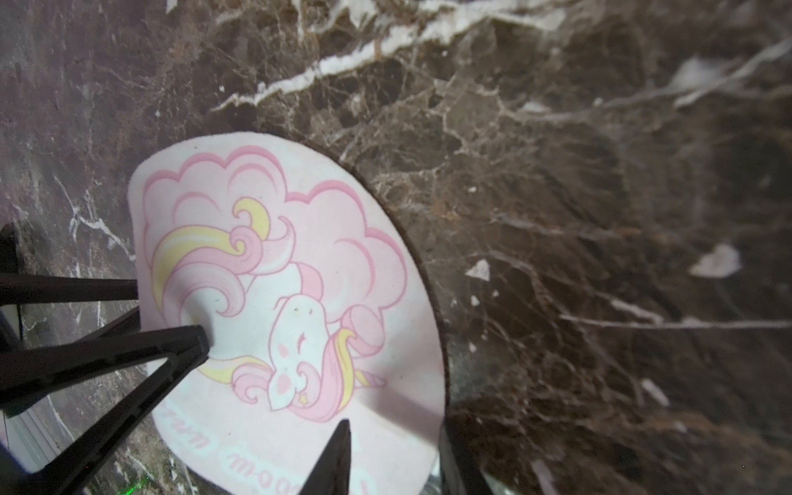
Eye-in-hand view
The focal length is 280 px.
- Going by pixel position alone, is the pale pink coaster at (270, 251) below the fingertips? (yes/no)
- No.
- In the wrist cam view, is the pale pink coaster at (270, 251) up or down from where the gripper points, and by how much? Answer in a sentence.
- According to the wrist camera, the pale pink coaster sits relative to the claw's center line at 1.3 inches up.
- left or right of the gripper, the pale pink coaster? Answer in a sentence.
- In the photo, the pale pink coaster is found to the left of the gripper.
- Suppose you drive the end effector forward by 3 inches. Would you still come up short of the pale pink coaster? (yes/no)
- No
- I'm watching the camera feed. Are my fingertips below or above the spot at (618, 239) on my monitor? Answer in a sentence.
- In the picture, the fingertips are below the spot at (618, 239).
